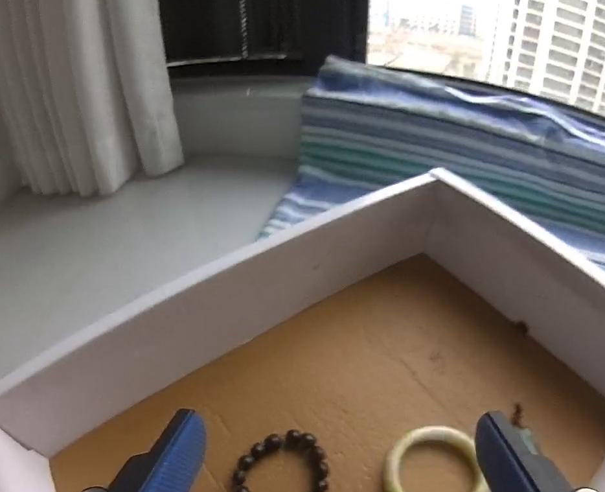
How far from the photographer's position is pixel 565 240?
0.449m

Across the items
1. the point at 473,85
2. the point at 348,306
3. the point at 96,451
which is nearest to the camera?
the point at 96,451

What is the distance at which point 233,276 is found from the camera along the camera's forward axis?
291 mm

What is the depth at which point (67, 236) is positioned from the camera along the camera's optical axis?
0.508 meters

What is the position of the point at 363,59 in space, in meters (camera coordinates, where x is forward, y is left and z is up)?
(0.616, -0.093, 0.315)

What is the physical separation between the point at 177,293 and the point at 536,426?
29.0cm

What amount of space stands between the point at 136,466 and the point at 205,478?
198 millimetres

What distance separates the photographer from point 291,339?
33.8 centimetres

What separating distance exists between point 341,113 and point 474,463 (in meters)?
0.460

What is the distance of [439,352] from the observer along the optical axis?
0.318 m

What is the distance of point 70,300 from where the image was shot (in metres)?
0.403

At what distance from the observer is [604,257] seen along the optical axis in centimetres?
42.0

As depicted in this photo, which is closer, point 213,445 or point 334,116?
point 213,445

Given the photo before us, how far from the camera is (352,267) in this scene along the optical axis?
0.374 metres

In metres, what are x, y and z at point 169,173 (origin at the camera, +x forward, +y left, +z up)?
(0.622, 0.216, 0.122)

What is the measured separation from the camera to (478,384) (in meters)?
0.288

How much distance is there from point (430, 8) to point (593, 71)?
29.5 cm

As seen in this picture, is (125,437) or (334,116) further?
(334,116)

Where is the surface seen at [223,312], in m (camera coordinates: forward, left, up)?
(0.304, 0.061, -0.050)

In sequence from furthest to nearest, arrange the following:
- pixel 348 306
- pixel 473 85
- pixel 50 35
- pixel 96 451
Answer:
1. pixel 473 85
2. pixel 50 35
3. pixel 348 306
4. pixel 96 451

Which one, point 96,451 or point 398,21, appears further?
point 398,21

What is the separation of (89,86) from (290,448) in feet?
1.749

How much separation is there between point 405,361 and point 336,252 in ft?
0.361
